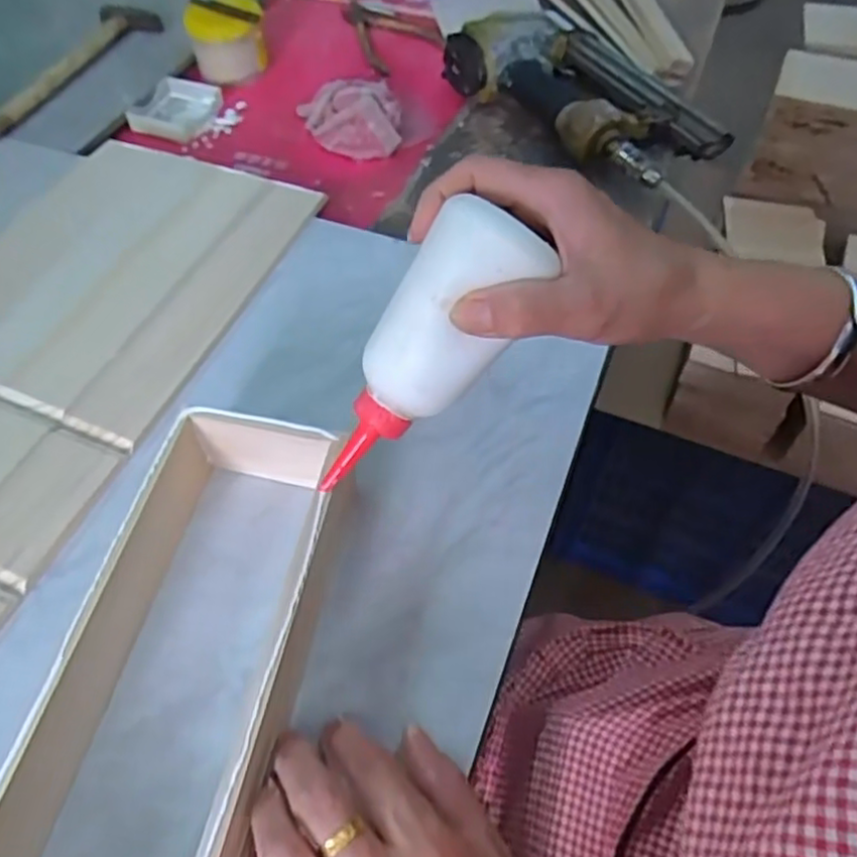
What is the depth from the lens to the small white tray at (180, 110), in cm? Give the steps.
Edges: (126, 110), (220, 110)
Real size parallel to the image plane ~ 9.7 cm
Size in pixels = 220 - 126 = 94 px
Focal length ~ 690 px
Distance = focal length * real size / size in pixels = 690 * 9.7 / 94 = 71.2 cm
